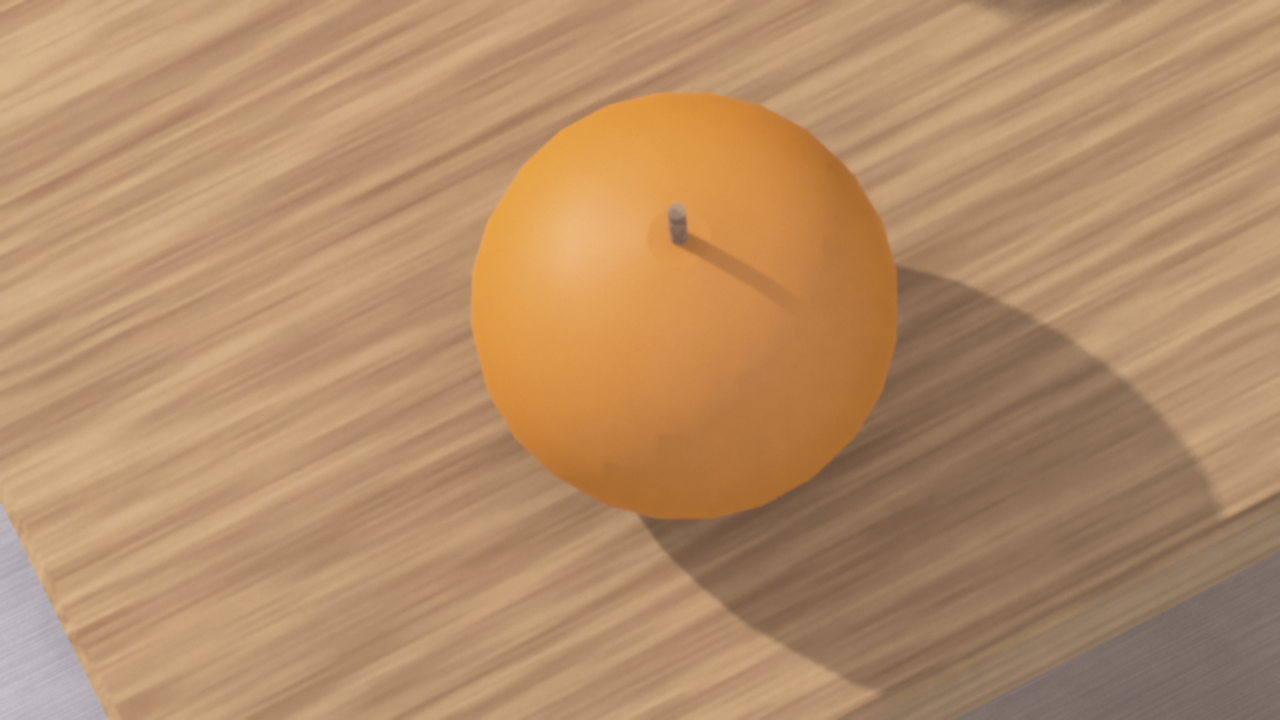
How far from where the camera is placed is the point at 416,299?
69.8 centimetres

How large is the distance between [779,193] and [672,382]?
0.03 meters

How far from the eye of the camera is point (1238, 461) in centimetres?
68.5

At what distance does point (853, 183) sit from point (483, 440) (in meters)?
0.07

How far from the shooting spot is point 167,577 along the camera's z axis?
68.6 centimetres

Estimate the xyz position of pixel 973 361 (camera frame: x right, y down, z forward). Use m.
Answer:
(0.050, 0.000, 0.692)

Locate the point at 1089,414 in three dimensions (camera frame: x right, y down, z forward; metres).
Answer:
(0.067, 0.008, 0.689)

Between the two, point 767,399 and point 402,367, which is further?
point 402,367

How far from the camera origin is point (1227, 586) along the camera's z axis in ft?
4.70

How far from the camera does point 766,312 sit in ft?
2.10

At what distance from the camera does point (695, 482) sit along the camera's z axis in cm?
64.9

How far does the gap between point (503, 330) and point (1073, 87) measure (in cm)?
10.8

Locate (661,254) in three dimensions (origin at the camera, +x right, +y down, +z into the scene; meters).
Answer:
(0.003, -0.015, 0.639)

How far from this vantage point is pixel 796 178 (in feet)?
2.12

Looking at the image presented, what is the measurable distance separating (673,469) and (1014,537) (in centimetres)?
6.3

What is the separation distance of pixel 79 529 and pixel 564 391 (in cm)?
8.8

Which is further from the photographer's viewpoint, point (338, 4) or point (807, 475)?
point (338, 4)

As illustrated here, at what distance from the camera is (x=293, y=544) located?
0.69 metres

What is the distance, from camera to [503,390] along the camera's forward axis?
656 mm

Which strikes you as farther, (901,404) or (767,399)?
(901,404)

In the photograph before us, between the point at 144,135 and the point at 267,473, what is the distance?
0.06 m
